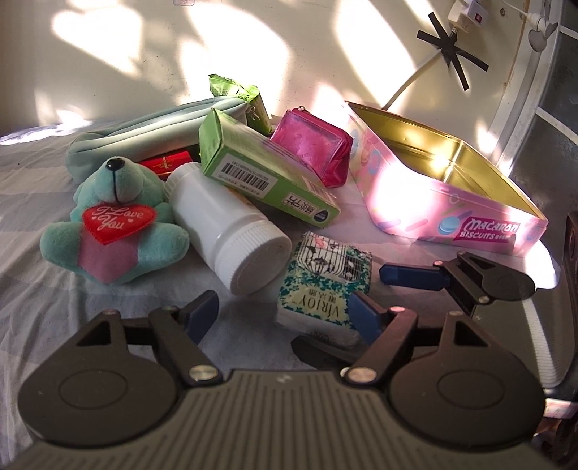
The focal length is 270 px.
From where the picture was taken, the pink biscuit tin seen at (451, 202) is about 9.2 inches away.
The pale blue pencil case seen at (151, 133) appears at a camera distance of 9.2 inches.
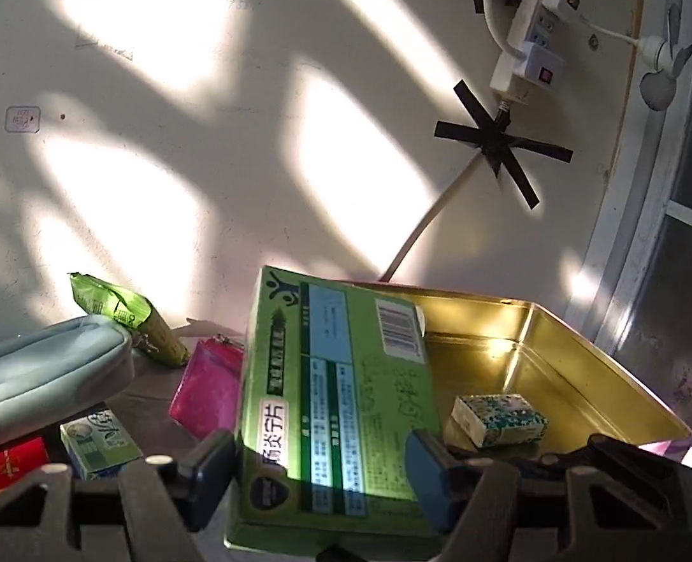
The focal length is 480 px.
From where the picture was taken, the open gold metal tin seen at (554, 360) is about 21.5 inches away.
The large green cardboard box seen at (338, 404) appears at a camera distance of 6.3 inches.
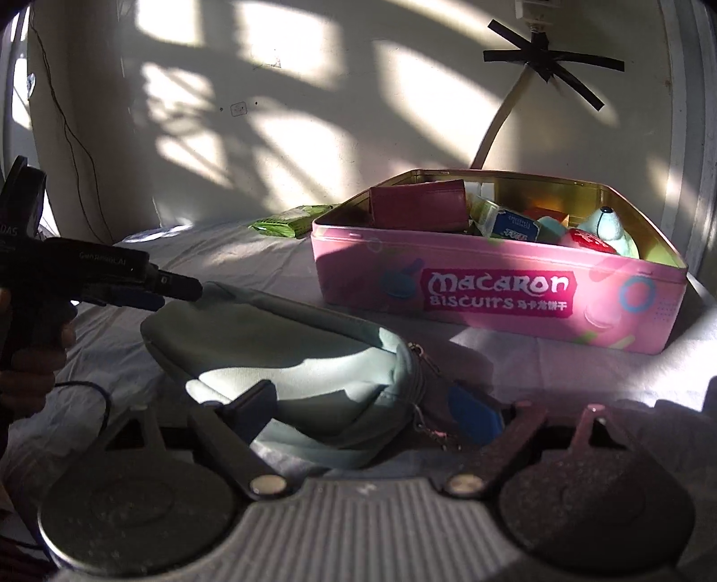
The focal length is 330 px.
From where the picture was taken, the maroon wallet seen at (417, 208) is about 12.7 inches away.
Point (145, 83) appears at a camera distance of 18.7 inches.
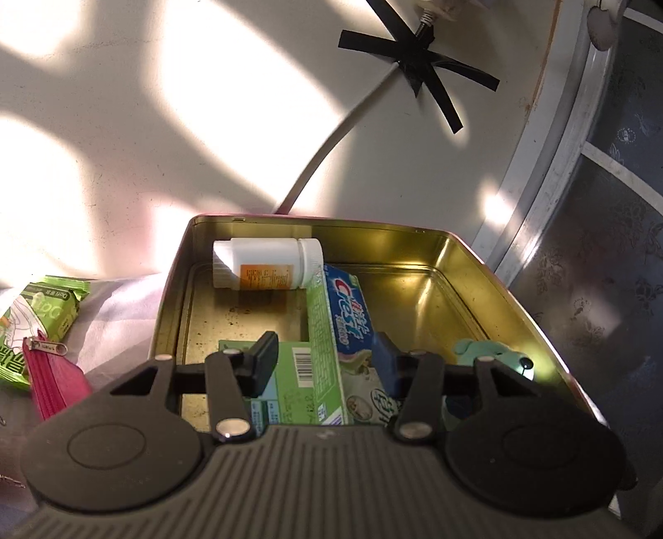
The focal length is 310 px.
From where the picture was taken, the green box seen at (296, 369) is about 8.4 inches away.
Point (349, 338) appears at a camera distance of 8.3 inches.
